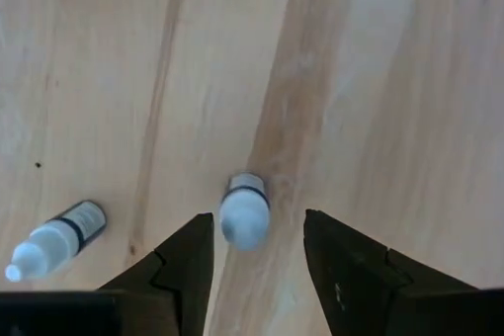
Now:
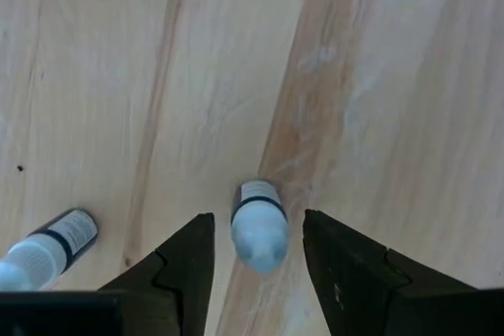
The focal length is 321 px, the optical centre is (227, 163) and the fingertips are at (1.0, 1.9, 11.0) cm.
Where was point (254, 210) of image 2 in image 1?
[240, 197]
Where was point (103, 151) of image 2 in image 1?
[110, 149]
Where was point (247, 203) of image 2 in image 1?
[235, 191]
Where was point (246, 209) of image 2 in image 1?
[234, 196]
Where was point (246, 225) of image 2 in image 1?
[232, 210]
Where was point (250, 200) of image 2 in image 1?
[237, 188]
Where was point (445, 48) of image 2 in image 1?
[412, 53]
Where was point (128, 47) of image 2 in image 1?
[132, 57]
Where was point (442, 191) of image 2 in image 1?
[413, 183]
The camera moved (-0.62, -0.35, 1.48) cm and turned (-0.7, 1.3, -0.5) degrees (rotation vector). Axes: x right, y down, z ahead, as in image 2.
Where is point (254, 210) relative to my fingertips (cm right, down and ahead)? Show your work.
Same point in image 1: (240, 197)
Lens distortion: small
Corrected for the turn = (240, 197) rotated by (0.7, -1.3, 0.5) degrees = (232, 193)
Shift in x = 232 - 254 = -22 px
Pixels from centre = 232 - 227 = 5 px
Depth = (focal length * move right - pixels from centre * move ahead) / shift = (321 * (-0.62) - 5 * 1.48) / (-22) = (-199.02 - 7.4) / (-22) = -206.42 / (-22) = 9.4 cm
Right of the camera = (x - centre x) * depth / focal length = (254 - 227) * 9.4 / 321 = 0.8 cm
Down from the camera = (y - centre y) * depth / focal length = (210 - 163) * 9.4 / 321 = 1.4 cm
Offset = (right, down, depth) - fingertips = (0.8, 1.4, 9.4) - (1.0, 1.9, 11.0) = (-0.2, -0.5, -1.6) cm
Between the fingers? maybe
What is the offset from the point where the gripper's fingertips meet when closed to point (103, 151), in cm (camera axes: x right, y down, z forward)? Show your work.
Same point in image 1: (110, 149)
Lens distortion: small
Corrected for the turn = (110, 149) rotated by (0.7, -1.3, 0.5) degrees = (102, 144)
Shift in y = 144 - 151 = -7 px, too small to triangulate
Estimated depth ~ 12.4 cm
Right of the camera = (x - centre x) * depth / focal length = (103 - 227) * 12.4 / 321 = -4.8 cm
Down from the camera = (y - centre y) * depth / focal length = (151 - 163) * 12.4 / 321 = -0.5 cm
Offset = (right, down, depth) - fingertips = (-4.8, -0.5, 12.4) - (1.0, 1.9, 11.0) = (-5.8, -2.4, 1.4) cm
Between the fingers? no
